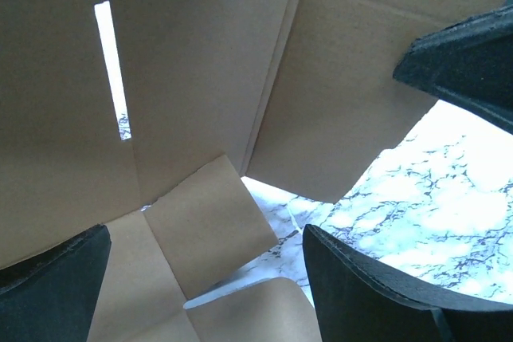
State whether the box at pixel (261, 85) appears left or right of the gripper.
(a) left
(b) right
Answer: b
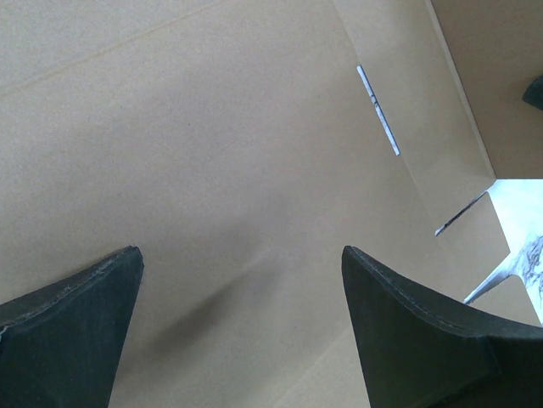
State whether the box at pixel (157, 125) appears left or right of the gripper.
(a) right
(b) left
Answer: b
